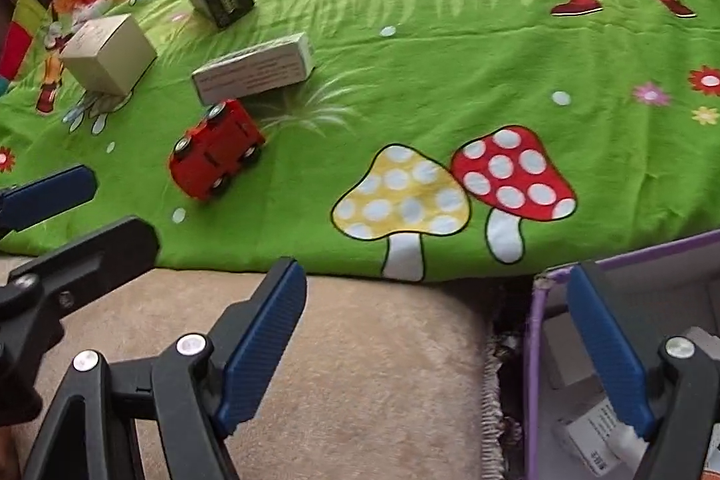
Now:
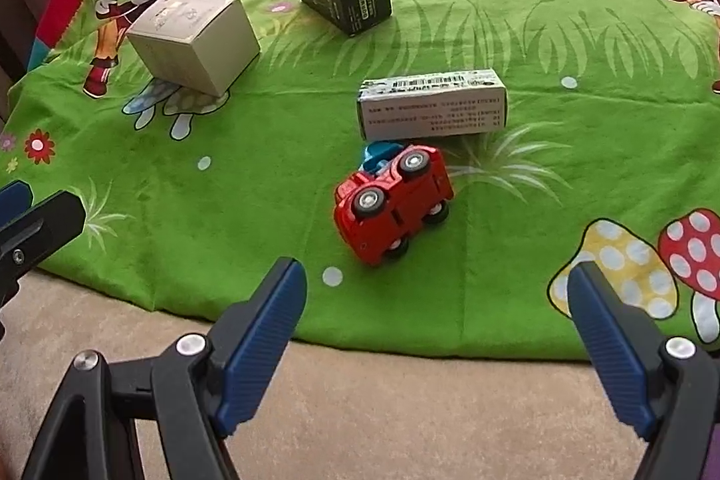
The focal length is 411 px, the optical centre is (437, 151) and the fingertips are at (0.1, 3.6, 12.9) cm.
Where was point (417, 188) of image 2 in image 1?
[223, 133]
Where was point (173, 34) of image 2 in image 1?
[86, 51]
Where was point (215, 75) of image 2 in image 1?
[119, 79]
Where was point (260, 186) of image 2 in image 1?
[144, 157]
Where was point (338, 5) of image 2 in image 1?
[206, 5]
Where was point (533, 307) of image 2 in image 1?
[316, 226]
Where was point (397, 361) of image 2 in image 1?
[209, 276]
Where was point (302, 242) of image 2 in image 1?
[163, 193]
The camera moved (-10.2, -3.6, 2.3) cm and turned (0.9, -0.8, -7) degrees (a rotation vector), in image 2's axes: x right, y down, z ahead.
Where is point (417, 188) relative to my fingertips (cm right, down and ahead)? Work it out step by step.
In image 1: (223, 133)
Lens distortion: too large to triangulate
Estimated depth ≈ 17.8 cm
Right of the camera = (x - centre x) * depth / focal length = (417 - 437) * 17.8 / 411 = -0.9 cm
Down from the camera = (y - centre y) * depth / focal length = (188 - 151) * 17.8 / 411 = 1.6 cm
Offset = (right, down, depth) - fingertips = (-0.9, 1.6, 17.8) - (0.1, 3.6, 12.9) = (-1.0, -2.0, 4.9) cm
Would closing now pinch that exact spot? no
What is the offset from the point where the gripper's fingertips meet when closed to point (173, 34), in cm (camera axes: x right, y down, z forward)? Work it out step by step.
In image 1: (86, 51)
Lens distortion: too large to triangulate
Estimated depth ≈ 22.2 cm
Right of the camera ≈ -17.5 cm
Down from the camera ≈ -7.8 cm
Offset = (right, down, depth) - fingertips = (-17.5, -7.8, 22.2) - (0.1, 3.6, 12.9) = (-17.6, -11.4, 9.3) cm
Would closing now pinch that exact spot? no
